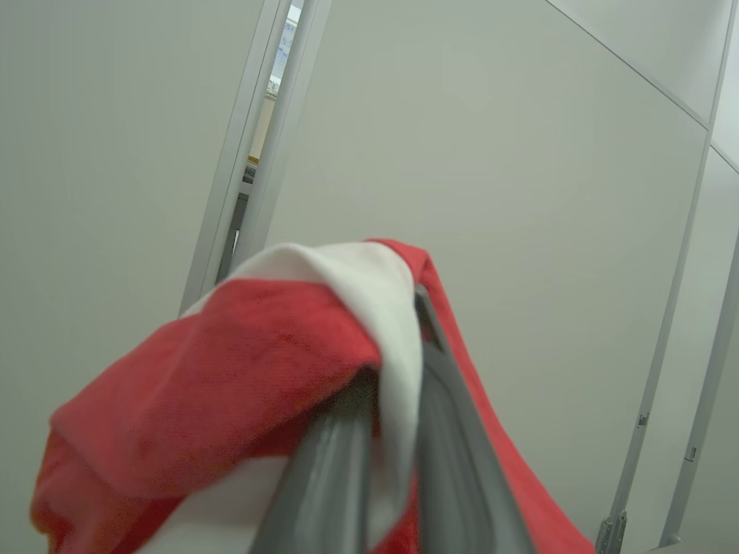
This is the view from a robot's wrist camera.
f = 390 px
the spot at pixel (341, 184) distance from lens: 538 millimetres.
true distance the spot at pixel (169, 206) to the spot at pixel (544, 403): 721 millimetres.
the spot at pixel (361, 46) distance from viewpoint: 512 millimetres.
